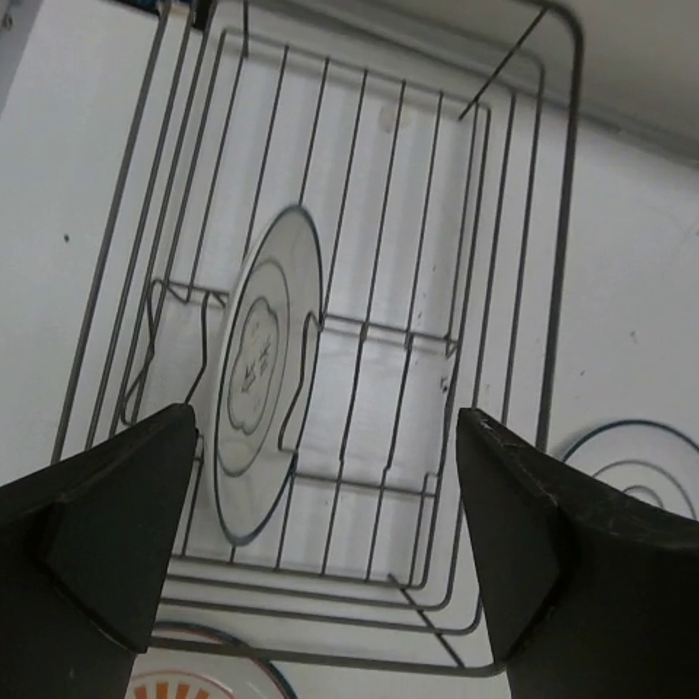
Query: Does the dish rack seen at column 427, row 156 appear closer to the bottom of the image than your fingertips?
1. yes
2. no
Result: 2
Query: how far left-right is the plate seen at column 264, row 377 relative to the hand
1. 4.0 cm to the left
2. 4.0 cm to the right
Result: 1
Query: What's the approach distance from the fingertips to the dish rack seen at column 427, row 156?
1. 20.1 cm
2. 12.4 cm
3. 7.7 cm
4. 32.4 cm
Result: 4
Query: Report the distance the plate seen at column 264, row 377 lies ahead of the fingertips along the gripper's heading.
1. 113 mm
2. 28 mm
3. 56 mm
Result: 1
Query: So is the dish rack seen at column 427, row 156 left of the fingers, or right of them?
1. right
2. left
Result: 1
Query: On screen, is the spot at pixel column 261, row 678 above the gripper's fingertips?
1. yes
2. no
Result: 2
